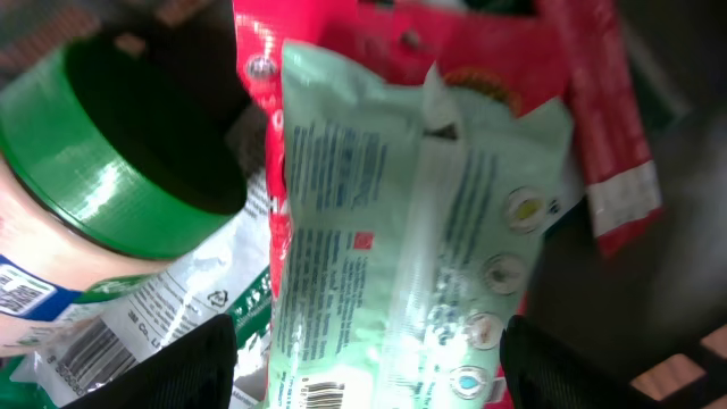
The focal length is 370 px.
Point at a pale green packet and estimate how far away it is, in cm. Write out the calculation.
Pixel: (417, 205)
Edges: (295, 226), (540, 239)
Apparent size = sqrt((540 - 295)^2 + (239 - 226)^2) = 245 px
Actual size ≈ 6.9 cm
Depth = focal length * actual size / apparent size = 370 * 6.9 / 245 = 10.4 cm
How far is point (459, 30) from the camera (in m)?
0.127
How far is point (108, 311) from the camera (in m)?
0.156
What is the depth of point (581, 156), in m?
0.149
